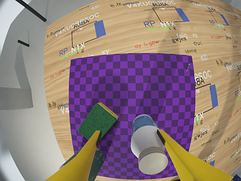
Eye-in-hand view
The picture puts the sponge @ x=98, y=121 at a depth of 20.1 cm.
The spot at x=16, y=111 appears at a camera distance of 127.7 cm.
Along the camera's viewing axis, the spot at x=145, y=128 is 12.5 cm out.
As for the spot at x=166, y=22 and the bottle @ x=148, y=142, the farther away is the spot at x=166, y=22.
